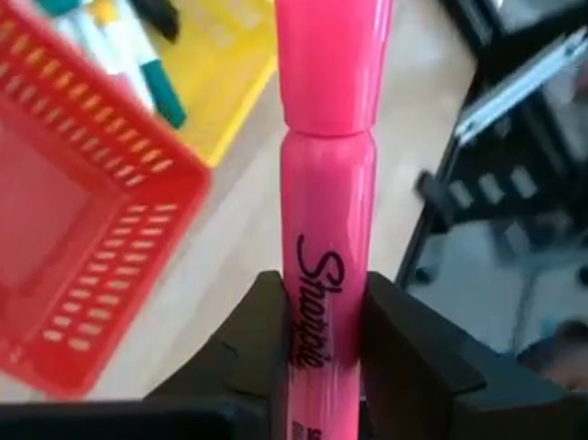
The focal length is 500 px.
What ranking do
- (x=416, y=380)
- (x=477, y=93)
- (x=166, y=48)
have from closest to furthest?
(x=416, y=380) → (x=166, y=48) → (x=477, y=93)

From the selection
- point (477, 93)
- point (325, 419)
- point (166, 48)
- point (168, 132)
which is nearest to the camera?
point (325, 419)

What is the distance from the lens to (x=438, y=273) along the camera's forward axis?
1.494 ft

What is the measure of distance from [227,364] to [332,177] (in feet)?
0.108

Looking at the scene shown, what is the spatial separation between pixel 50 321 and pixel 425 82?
1.285ft

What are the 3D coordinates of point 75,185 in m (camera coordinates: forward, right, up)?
(0.240, -0.107, 0.017)

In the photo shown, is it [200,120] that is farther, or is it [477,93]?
[477,93]

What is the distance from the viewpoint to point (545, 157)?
0.628 meters

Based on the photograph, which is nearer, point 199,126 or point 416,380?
point 416,380

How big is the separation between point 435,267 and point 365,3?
40.5 centimetres

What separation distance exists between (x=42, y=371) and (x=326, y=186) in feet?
0.551

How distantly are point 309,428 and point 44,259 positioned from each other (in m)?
0.175

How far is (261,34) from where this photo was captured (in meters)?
0.295

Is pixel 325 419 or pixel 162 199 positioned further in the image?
pixel 162 199

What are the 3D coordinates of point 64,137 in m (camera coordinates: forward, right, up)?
(0.237, -0.112, 0.040)

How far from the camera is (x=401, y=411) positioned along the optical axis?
0.076 metres

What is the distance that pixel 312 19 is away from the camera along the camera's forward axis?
0.236 ft

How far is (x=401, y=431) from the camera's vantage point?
0.251 ft

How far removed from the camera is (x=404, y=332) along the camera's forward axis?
77mm

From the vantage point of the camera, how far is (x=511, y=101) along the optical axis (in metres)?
0.520

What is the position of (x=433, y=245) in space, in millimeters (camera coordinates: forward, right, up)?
(451, 123, -22)

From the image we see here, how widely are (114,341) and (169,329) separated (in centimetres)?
6.4

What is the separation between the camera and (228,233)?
286mm
